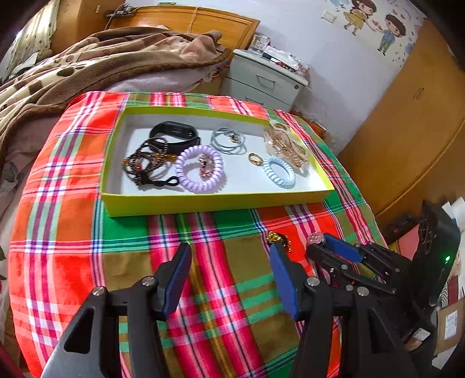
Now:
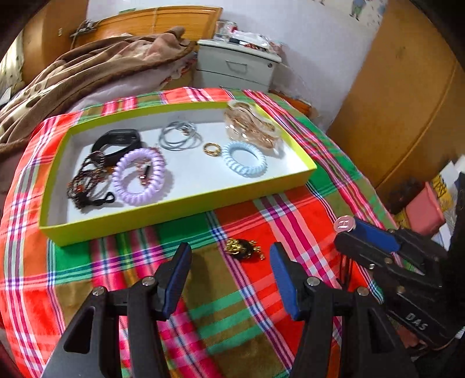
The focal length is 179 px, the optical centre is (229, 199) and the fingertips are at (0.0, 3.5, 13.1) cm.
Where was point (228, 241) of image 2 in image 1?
[269, 233]
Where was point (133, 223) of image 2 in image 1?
[191, 207]
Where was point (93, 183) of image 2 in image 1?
[155, 165]
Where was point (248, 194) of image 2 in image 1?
[282, 201]
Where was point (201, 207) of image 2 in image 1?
[247, 204]
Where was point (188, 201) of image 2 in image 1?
[238, 197]
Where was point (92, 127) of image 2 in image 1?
[147, 113]
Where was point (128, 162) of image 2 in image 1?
[191, 154]
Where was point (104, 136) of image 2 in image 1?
[161, 124]
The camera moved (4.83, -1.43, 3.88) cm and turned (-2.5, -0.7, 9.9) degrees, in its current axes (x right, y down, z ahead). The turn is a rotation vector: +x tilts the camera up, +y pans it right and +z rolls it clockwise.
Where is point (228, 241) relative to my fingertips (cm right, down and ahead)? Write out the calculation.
Match in image 1: (269, 233)
Lens distortion: small
Corrected for the turn = (269, 233) rotated by (2.5, 0.7, -9.9) degrees = (276, 218)
Disparity in x = 276 - 228 = 48 px
Pixels from centre = 276 - 229 = 47 px
Depth = (focal length * move right - pixels from centre * move ahead) / disparity = (179 * 4.83 - 47 * 3.88) / 48 = (864.57 - 182.36) / 48 = 682.21 / 48 = 14.2 cm
Right of the camera = (x - centre x) * depth / focal length = (228 - 229) * 14.2 / 179 = -0.1 cm
Down from the camera = (y - centre y) * depth / focal length = (241 - 199) * 14.2 / 179 = 3.3 cm
From the fingertips = (right, down, depth) - fingertips = (-0.1, 3.3, 14.2) - (0.0, 3.5, 13.1) = (-0.1, -0.2, 1.1) cm
If I closed now, would that point be between the fingertips? maybe
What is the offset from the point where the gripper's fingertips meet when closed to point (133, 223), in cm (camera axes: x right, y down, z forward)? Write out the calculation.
Match in image 1: (191, 207)
Lens distortion: too large to triangulate
Estimated depth ≈ 12.3 cm
Right of the camera ≈ -7.4 cm
Down from the camera ≈ 1.8 cm
From the fingertips = (right, down, depth) - fingertips = (-7.4, 1.8, 12.3) - (0.0, 3.5, 13.1) = (-7.4, -1.7, -0.8) cm
If I closed now, would that point be between the fingertips? no
